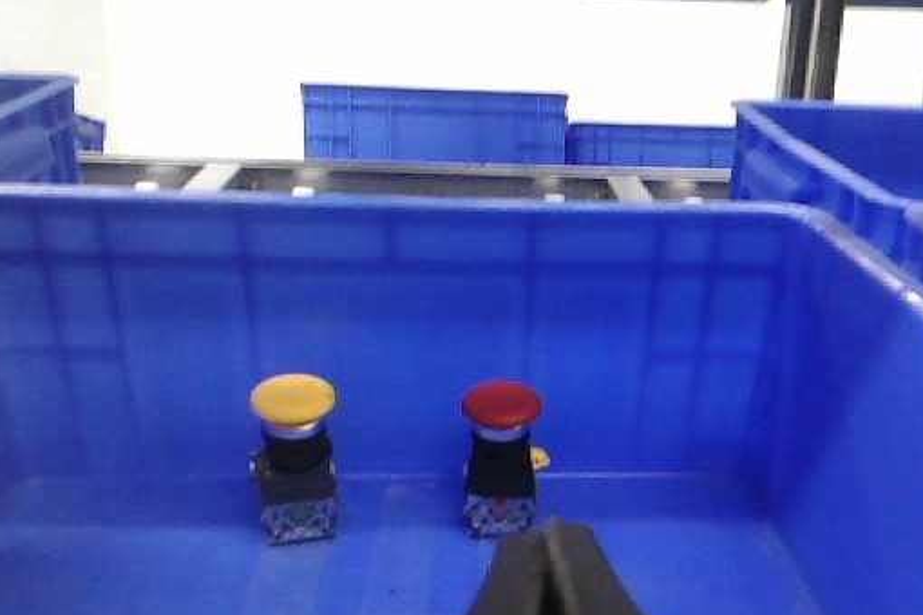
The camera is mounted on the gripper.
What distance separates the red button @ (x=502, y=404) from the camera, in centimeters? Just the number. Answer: 41
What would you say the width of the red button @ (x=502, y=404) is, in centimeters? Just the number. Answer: 4
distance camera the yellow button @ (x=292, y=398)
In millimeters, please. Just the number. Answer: 402
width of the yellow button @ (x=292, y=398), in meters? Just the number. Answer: 0.04
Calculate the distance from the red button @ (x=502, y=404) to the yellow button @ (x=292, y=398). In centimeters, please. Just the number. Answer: 10
